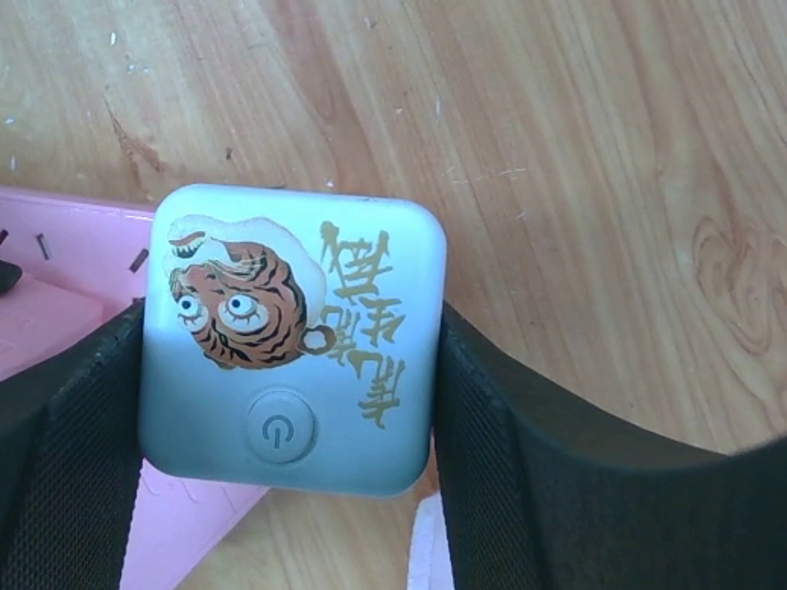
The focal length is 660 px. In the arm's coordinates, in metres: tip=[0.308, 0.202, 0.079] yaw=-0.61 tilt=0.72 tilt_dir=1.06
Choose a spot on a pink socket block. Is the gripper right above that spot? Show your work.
Pink socket block: pixel (76, 239)
Spot straight below the gripper: (293, 314)
Gap right in the image ≈ -0.067 m
Gap up in the image ≈ 0.010 m
Image right, in the arm's axes = (cos(yaw), sin(yaw)) = (cos(-0.61), sin(-0.61)) = (0.820, -0.573)
Image up, in the arm's axes = (-sin(yaw), cos(yaw)) = (0.573, 0.820)
Move = gap right · image right + gap up · image up = -0.067 · (0.820, -0.573) + 0.010 · (0.573, 0.820) = (-0.049, 0.047) m
Target = tip + move = (0.308, 0.202) + (-0.049, 0.047) = (0.259, 0.249) m
Distance to move = √((-0.049)² + 0.047²) = 0.068 m
Lined up (within 0.02 m)? 0.068 ≥ 0.02, so no
